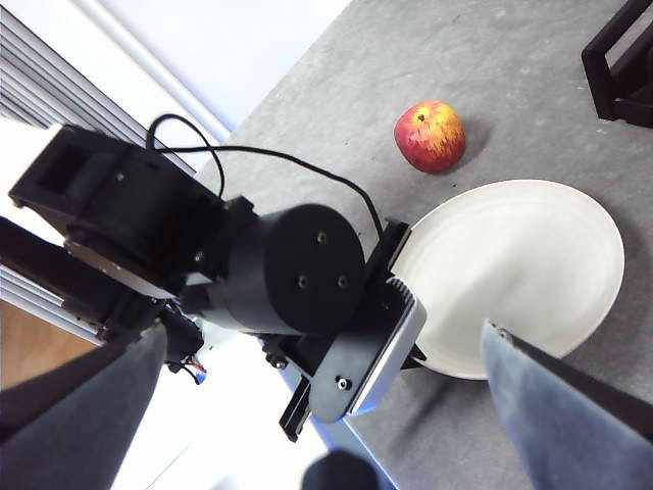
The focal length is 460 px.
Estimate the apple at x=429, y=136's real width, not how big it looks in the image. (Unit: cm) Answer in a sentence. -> A gripper closing on the apple at x=429, y=136 needs an opening of about 6.8 cm.
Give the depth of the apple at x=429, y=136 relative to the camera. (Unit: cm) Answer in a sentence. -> The estimated depth of the apple at x=429, y=136 from the camera is 47.9 cm.
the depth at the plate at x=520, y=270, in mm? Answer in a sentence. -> The camera is separated from the plate at x=520, y=270 by 399 mm.
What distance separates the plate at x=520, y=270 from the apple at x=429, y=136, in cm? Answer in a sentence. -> The plate at x=520, y=270 and the apple at x=429, y=136 sit about 16.8 cm from each other.
